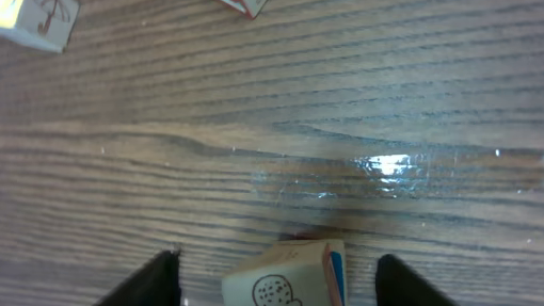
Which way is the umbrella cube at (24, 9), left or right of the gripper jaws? I'd say left.
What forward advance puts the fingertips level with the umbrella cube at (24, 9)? Approximately 103 mm.
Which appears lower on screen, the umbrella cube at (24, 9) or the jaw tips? In the image, the jaw tips appear lower than the umbrella cube at (24, 9).
